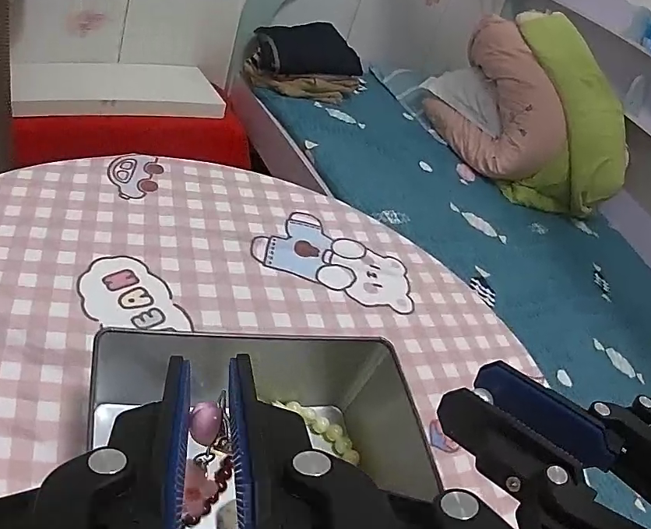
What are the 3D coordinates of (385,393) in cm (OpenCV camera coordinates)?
(3.3, 6.6, 24.1)

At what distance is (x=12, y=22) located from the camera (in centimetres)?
106.8

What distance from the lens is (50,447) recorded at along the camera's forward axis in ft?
0.658

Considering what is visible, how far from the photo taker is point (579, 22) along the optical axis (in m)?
1.503

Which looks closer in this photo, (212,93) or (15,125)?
(15,125)

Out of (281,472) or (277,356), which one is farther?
(277,356)

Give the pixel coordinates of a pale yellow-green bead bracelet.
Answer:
(316, 421)

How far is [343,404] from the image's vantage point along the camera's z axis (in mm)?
276

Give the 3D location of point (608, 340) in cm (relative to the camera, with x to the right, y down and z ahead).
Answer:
(70.3, 18.2, 102.1)

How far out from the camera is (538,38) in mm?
1310

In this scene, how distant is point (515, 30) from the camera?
1.357 metres

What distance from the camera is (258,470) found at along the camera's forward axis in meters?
0.079

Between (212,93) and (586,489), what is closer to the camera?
(586,489)

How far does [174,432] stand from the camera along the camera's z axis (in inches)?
3.46

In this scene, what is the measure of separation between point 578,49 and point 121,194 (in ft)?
4.952

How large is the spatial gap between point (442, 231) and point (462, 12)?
121.0 cm

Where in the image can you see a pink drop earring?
(205,417)

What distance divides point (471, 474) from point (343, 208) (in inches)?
10.51

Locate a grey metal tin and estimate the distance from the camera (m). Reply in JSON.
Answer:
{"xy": [374, 390], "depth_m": 0.250}

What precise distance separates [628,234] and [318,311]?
1688 millimetres
